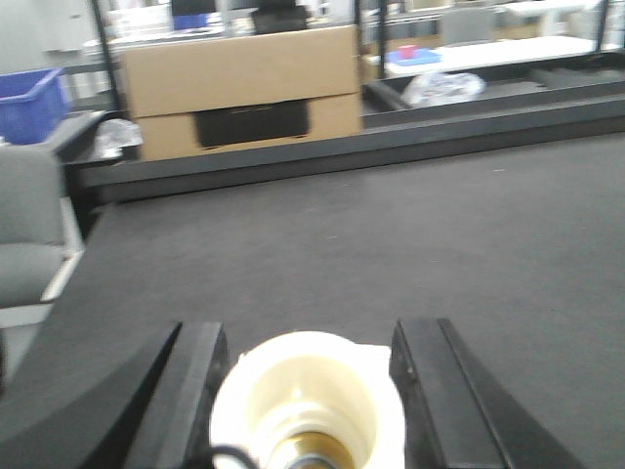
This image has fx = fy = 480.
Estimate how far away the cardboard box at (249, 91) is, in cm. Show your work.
True size ≈ 45.7 cm
Opposite edges: (129, 105), (357, 79)
Size in the image = √((357 - 129)² + (105 - 79)²) = 229 px
Distance from the camera = focal length × true size / size in the image = 480 × 45.7 / 229 = 95.8 cm
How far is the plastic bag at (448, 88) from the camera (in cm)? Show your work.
True size ≈ 27.7 cm
Opposite edges: (405, 88), (483, 88)
Size in the image = 483 - 405 = 78 px
Distance from the camera = focal length × true size / size in the image = 480 × 27.7 / 78 = 170.5 cm
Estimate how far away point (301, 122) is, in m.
1.028
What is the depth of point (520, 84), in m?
1.670
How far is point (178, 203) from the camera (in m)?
0.976
